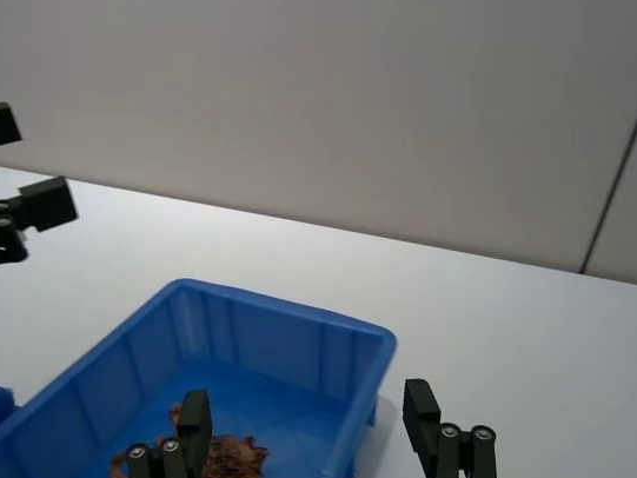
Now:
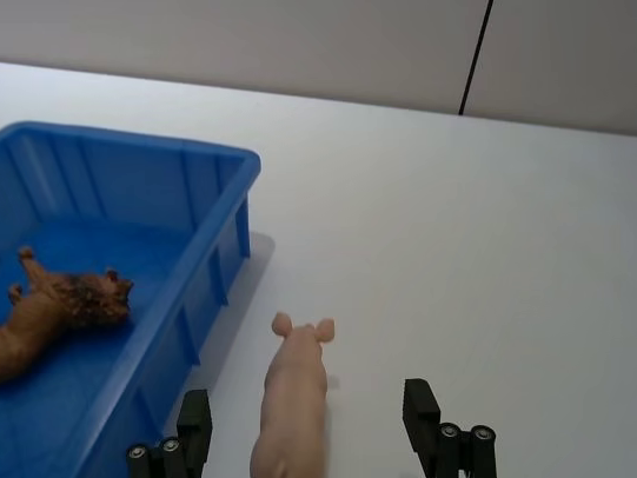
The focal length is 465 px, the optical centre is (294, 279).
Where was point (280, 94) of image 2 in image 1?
[397, 239]
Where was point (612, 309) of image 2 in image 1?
out of view
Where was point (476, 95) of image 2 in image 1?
[599, 255]
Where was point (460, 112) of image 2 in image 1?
[583, 270]
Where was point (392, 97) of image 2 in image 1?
[510, 250]
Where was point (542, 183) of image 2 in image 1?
out of view
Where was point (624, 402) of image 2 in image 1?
out of view
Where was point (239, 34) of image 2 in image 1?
[364, 185]
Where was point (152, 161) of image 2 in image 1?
[293, 327]
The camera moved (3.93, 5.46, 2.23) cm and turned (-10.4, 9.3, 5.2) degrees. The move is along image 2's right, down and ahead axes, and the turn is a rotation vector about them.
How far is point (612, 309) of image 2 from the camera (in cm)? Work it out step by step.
Match in image 1: out of view, so can't triangulate
Estimated depth ≈ 30.3 cm
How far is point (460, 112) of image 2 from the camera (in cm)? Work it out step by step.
Match in image 1: (583, 270)
Lens distortion: small
With the camera's turn undone = (583, 270) rotated by (10.4, -9.3, -5.2) degrees = (487, 167)
Parallax in y = 167 - 112 = 55 px
Pixels from centre = 167 - 279 = -112 px
Depth = (focal length × move down - pixels from centre × move ahead) / parallax = (465 × 5.46 - (-112) × 2.23) / 55 = (2538.9 - (-249.76)) / 55 = 2788.66 / 55 = 50.7 cm
